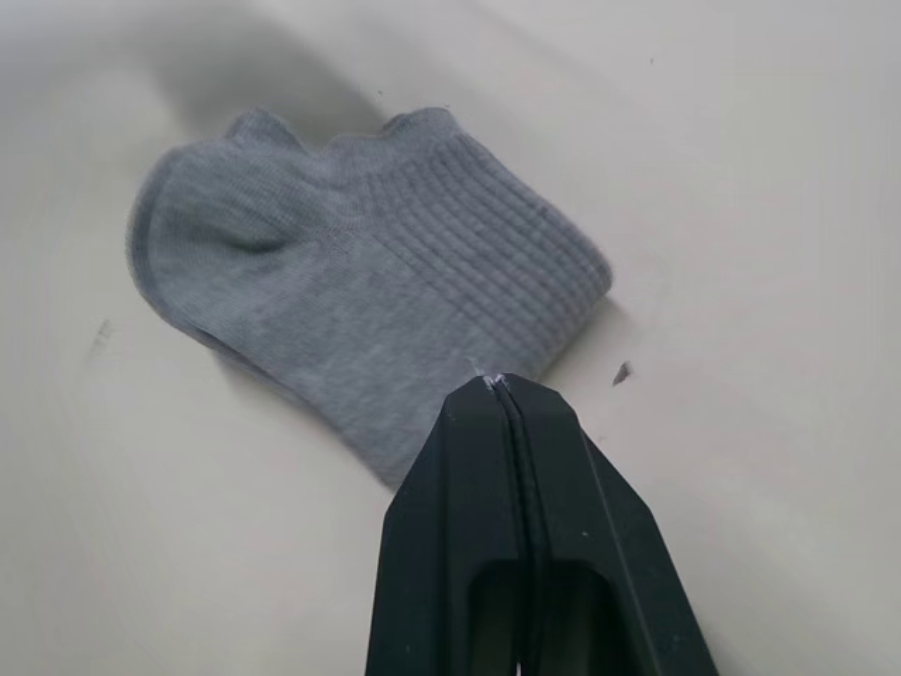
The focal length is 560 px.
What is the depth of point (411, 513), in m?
0.064
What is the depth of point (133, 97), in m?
0.246
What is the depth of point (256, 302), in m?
0.145
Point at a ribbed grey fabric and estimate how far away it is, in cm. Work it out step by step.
Position in the image: (368, 271)
Edges: (254, 374), (468, 135)
Apparent size = sqrt((468 - 254)^2 + (374 - 135)^2) = 321 px
Physical size: about 9.3 cm
Distance from the camera = focal length * physical size / apparent size = 560 * 9.3 / 321 = 16.2 cm
